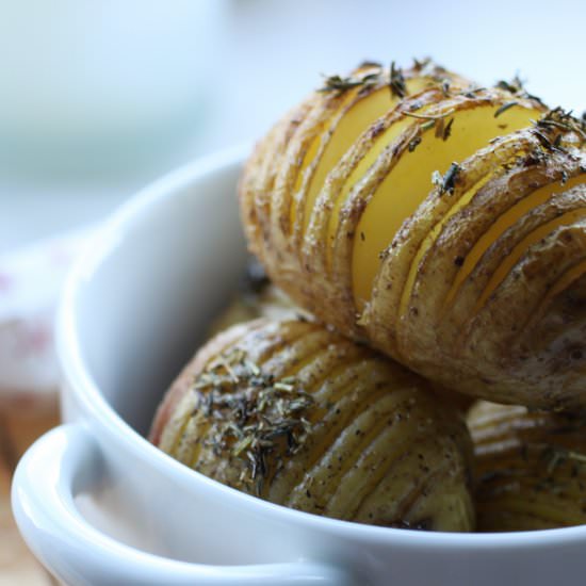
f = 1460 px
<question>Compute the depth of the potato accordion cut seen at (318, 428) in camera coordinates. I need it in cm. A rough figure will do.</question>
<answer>Roughly 30 centimeters.</answer>
